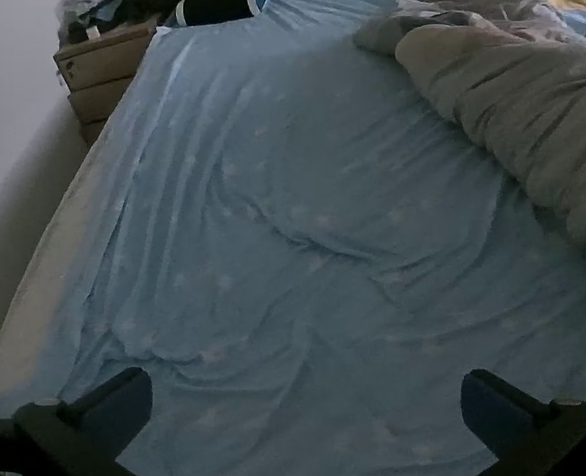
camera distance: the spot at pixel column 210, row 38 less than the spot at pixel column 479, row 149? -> no
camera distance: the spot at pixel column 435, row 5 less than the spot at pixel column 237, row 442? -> no
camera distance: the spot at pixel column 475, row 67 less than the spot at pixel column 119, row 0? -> yes
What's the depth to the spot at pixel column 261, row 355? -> around 0.597 m
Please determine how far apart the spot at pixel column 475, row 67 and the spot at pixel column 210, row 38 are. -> around 0.870 m
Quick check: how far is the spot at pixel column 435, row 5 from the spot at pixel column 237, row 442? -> around 1.128 m
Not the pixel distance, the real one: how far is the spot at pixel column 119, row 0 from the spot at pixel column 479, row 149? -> around 1.436 m
